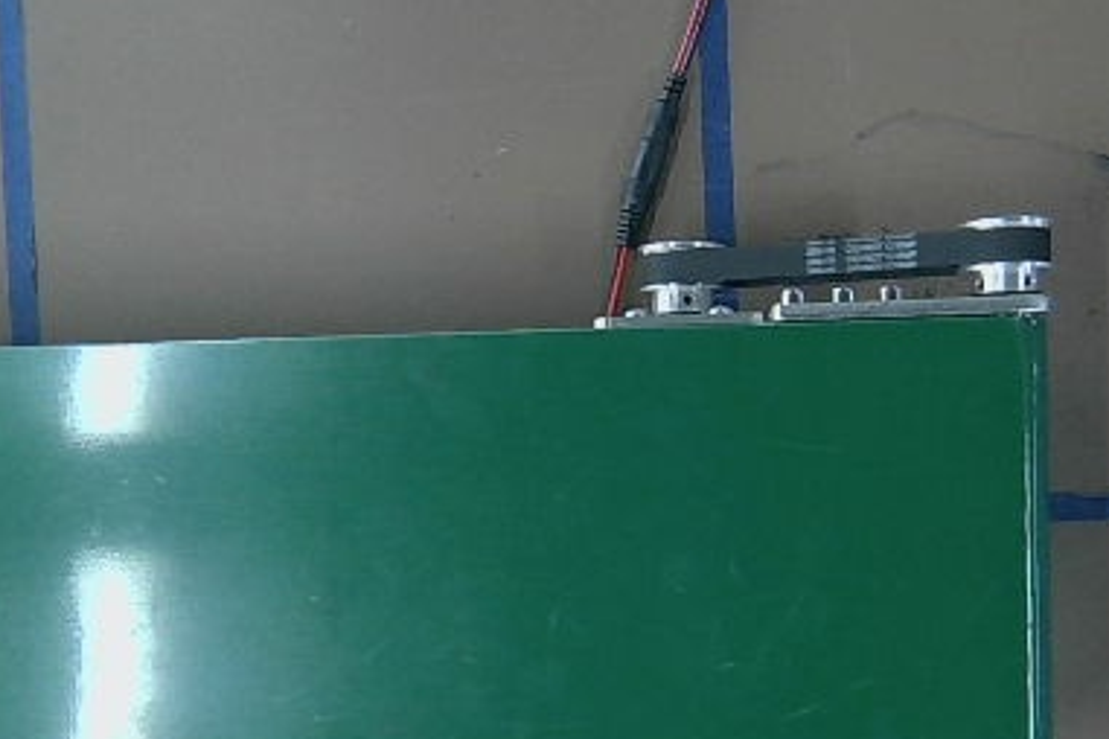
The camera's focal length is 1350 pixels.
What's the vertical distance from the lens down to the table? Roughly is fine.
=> 0.46 m
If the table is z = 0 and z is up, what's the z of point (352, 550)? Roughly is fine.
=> 0.07 m
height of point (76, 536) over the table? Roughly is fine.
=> 0.07 m
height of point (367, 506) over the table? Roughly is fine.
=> 0.07 m
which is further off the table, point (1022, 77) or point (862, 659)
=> Point (862, 659)
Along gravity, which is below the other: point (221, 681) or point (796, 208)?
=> Point (796, 208)
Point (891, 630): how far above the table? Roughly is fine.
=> 0.07 m
